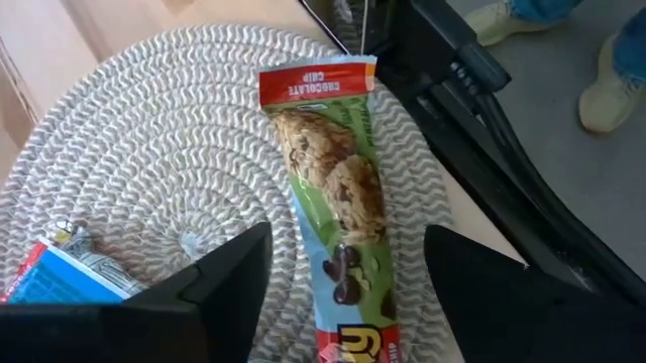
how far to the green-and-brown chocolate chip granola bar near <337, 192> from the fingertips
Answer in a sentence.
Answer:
The gap from the gripper tips to the green-and-brown chocolate chip granola bar near <337, 192> is around 0.7 in.
